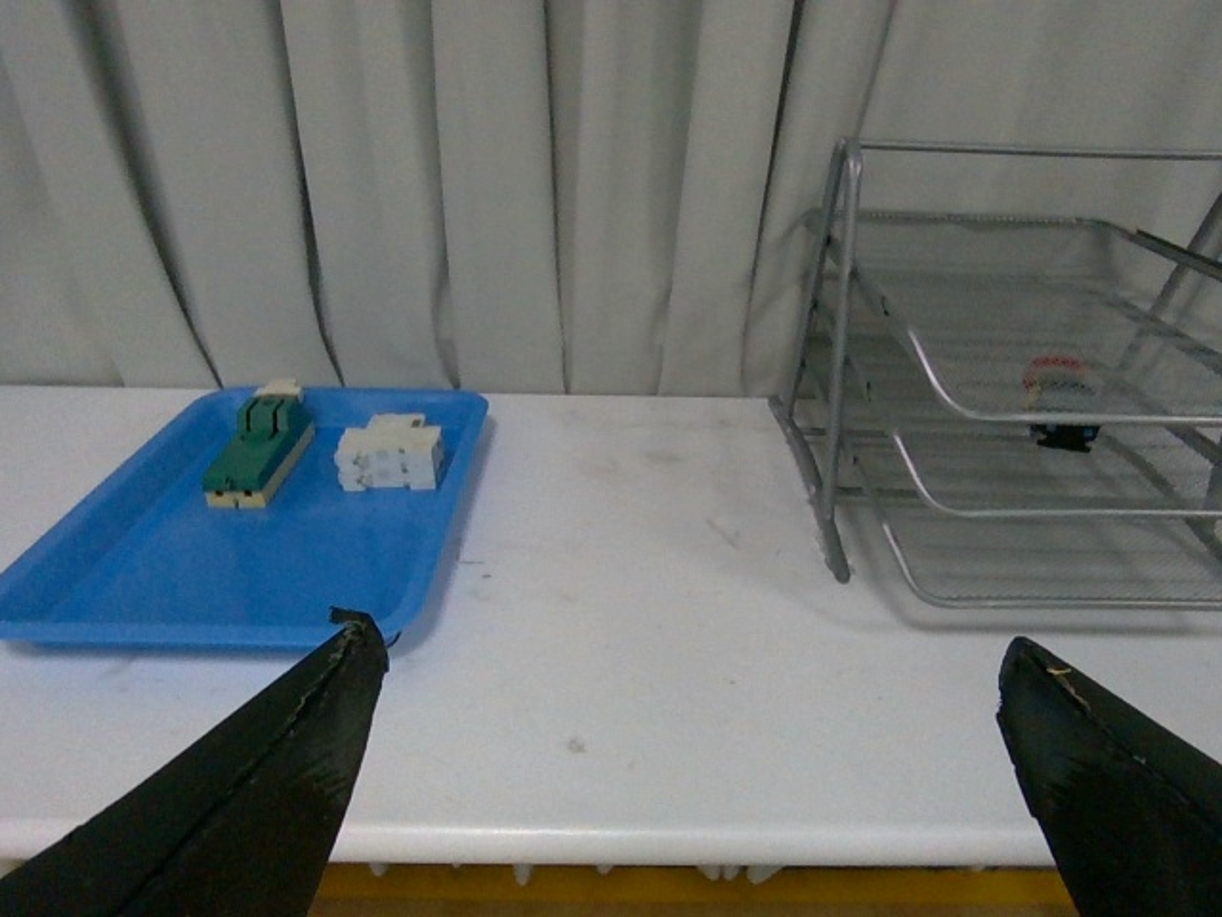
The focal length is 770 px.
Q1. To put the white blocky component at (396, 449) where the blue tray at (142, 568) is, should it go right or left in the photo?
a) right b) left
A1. b

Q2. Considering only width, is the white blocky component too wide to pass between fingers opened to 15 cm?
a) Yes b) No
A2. b

